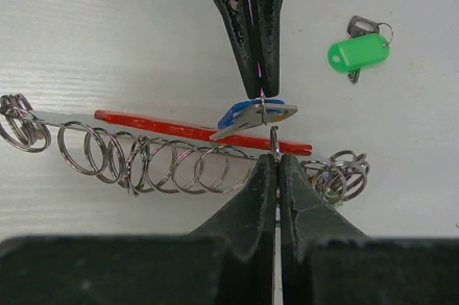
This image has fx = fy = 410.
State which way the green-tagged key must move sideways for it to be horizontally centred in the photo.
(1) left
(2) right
1
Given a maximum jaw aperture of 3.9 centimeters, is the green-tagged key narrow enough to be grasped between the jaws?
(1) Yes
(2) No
1
